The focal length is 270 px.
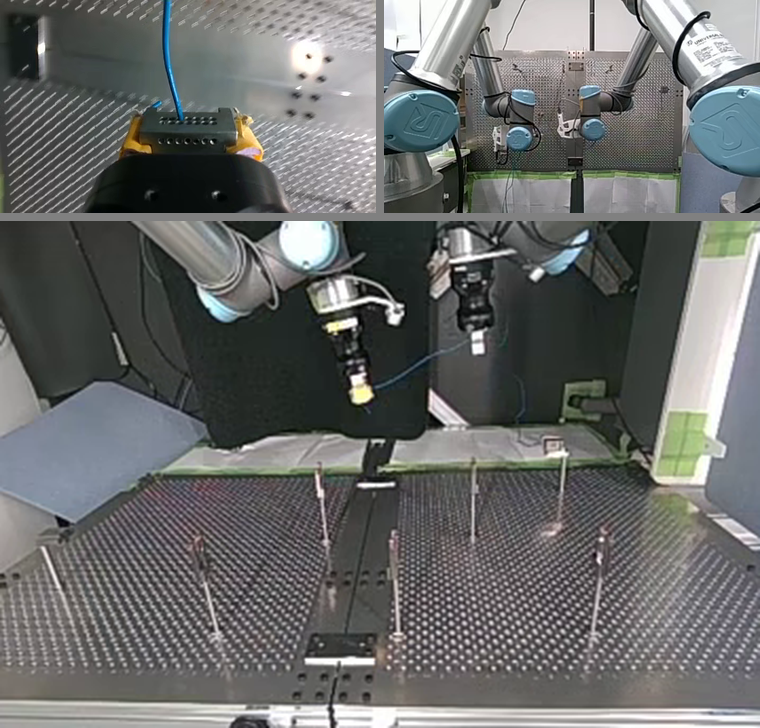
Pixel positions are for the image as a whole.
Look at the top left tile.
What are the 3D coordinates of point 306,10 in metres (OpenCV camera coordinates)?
(0.172, -0.150, 0.392)

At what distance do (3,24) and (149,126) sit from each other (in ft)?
1.417

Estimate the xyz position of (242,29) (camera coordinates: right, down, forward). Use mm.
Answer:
(82, -129, 410)

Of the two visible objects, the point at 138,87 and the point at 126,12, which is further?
the point at 138,87

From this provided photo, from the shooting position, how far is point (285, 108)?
446mm

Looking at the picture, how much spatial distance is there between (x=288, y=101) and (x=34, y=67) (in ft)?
1.382

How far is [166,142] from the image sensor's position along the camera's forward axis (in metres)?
0.127

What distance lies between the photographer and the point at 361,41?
1.322ft

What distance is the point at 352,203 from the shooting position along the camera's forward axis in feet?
1.612

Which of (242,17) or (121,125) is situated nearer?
(242,17)

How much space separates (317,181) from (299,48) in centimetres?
23.9

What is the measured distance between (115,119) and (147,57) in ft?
0.411

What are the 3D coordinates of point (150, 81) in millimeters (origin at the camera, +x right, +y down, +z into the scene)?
(-65, -54, 443)

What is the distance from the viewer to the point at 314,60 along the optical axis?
1.374 ft

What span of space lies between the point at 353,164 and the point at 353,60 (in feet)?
0.593

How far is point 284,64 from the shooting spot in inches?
16.66

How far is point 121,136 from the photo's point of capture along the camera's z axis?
1.566 feet

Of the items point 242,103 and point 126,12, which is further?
point 242,103

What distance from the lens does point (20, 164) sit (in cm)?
50.4

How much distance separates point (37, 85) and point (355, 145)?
550mm

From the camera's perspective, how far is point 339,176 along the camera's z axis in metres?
0.477
